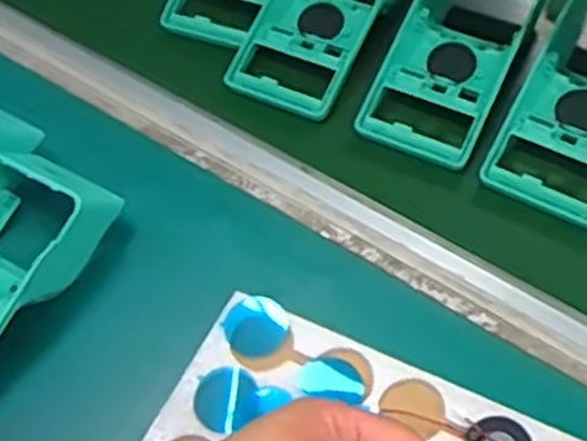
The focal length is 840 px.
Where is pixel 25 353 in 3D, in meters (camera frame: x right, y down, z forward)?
(-0.152, 0.075, 0.483)

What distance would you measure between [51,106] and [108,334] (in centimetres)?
18.5

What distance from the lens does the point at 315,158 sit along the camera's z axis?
1.925ft

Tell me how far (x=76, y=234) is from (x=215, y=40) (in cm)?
21.6

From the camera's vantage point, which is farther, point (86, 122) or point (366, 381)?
point (86, 122)

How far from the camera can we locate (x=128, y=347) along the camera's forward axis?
0.50 m

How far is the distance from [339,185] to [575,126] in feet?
0.53

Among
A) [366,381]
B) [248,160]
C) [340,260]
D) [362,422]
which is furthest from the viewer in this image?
[248,160]

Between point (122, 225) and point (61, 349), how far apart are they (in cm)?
8.6

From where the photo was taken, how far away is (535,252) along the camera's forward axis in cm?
52.8

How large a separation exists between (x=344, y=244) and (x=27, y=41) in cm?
30.7

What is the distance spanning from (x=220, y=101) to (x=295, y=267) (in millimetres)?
175

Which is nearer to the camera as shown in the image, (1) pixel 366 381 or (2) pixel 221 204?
(1) pixel 366 381

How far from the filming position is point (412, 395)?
44.6cm

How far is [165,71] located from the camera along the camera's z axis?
0.66 metres

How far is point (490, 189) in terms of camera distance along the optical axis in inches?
21.30

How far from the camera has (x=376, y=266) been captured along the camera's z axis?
50.8cm

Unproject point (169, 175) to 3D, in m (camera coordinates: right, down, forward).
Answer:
(-0.082, -0.030, 0.553)

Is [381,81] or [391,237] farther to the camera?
[381,81]

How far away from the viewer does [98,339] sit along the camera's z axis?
49.6cm

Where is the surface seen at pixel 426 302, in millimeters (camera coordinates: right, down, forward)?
(78, 48, 492)

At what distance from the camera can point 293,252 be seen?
0.52 metres

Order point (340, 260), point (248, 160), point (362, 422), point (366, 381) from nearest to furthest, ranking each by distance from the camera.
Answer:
point (362, 422) → point (366, 381) → point (340, 260) → point (248, 160)
